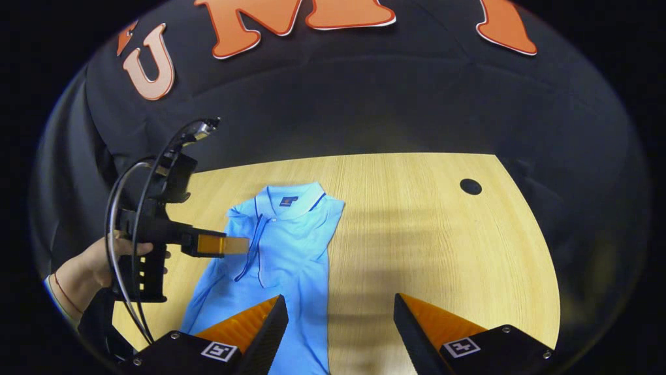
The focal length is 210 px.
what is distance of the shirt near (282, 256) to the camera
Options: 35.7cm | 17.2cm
35.7cm
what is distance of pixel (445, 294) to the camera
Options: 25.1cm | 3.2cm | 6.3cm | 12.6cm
25.1cm
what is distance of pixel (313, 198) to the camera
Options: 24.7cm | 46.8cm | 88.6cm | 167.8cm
46.8cm
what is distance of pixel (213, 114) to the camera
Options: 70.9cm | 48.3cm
48.3cm
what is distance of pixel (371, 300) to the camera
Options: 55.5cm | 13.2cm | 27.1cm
27.1cm
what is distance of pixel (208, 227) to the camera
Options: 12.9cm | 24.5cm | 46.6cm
46.6cm
